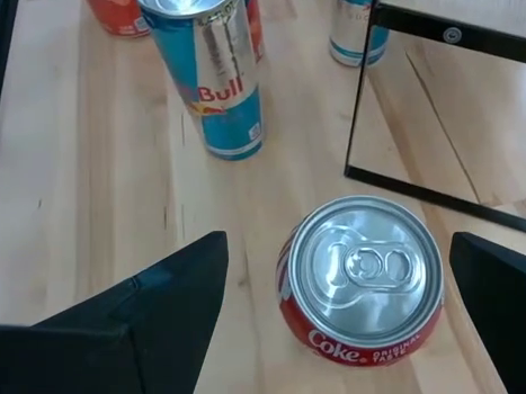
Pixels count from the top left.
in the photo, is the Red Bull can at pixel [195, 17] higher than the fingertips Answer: yep
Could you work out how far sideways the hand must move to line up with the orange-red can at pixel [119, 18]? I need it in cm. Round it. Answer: left by 19 centimeters
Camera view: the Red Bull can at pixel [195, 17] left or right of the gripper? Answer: left
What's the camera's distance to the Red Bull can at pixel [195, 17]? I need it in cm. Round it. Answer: 17 centimeters
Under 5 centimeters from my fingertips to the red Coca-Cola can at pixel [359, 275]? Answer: yep
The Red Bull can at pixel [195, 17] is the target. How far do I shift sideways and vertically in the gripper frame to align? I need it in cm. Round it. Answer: left by 7 centimeters and up by 7 centimeters
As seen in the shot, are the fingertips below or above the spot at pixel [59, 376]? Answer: above
